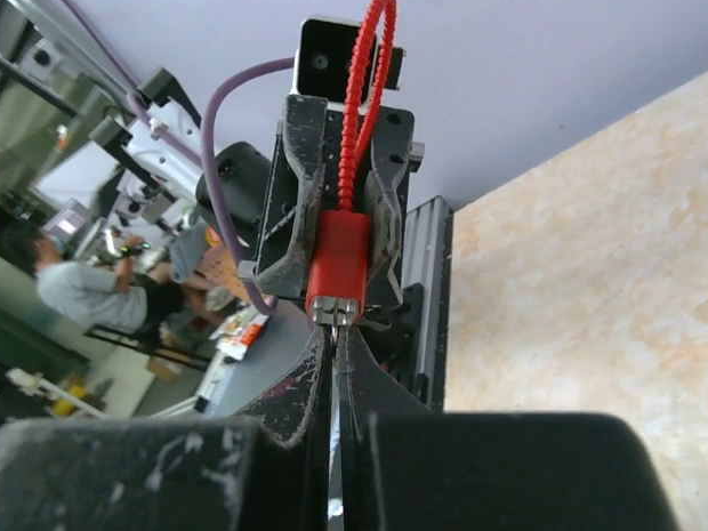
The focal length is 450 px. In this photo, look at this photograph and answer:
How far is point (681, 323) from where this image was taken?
343mm

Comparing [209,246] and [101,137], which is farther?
[209,246]

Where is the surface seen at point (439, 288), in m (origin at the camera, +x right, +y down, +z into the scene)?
(0.115, 0.031, 0.609)

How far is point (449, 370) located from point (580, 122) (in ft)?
1.376

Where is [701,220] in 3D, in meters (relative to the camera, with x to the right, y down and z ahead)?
(0.305, -0.039, 0.390)

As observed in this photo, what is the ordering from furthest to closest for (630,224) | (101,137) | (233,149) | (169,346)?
(169,346) > (630,224) > (101,137) > (233,149)

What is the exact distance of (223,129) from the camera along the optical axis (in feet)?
2.511

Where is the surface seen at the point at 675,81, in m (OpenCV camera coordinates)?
(0.417, -0.239, 0.580)

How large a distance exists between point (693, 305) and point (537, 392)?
0.139m

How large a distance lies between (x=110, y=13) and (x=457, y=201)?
61.6cm

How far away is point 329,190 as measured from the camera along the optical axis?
215mm

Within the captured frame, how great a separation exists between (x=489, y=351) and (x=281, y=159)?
0.332 m

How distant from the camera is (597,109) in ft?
2.050

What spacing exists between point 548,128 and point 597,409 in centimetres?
45.4

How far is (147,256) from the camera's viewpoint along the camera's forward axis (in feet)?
9.916

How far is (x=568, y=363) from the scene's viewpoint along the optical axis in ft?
1.273

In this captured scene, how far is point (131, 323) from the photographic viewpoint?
2869 mm

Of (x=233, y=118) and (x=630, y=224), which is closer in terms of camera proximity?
(x=630, y=224)

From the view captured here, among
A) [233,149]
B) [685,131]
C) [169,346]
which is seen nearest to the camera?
[233,149]

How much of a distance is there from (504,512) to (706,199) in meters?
0.487

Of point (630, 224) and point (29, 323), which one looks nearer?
point (630, 224)

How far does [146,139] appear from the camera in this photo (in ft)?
1.288

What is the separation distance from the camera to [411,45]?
0.618m
